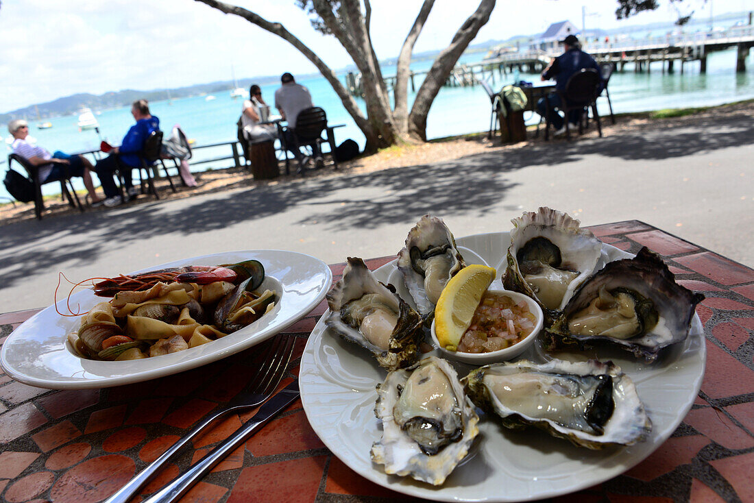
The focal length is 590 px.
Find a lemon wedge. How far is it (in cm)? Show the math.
Location: (460, 303)
Edges: (439, 343), (480, 265)
Size in the image = √((480 − 439)² + (343 − 265)²) = 88 px
True size ≈ 5.3 cm
Depth = focal length × true size / size in the image = 590 × 5.3 / 88 = 35.5 cm
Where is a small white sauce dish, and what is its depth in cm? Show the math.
Location: (498, 353)
Edges: (445, 358), (543, 315)
Size in the image = √((543 − 445)² + (358 − 315)²) = 107 px
True size ≈ 6.1 cm
Depth = focal length × true size / size in the image = 590 × 6.1 / 107 = 33.6 cm
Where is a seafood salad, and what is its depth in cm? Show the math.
Location: (171, 310)
Edges: (68, 336), (274, 292)
Size in the image = √((274 − 68)² + (336 − 292)²) = 211 px
True size ≈ 15.4 cm
Depth = focal length × true size / size in the image = 590 × 15.4 / 211 = 43.1 cm
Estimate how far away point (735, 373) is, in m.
0.34
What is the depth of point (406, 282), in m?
0.44
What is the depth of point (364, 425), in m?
0.31
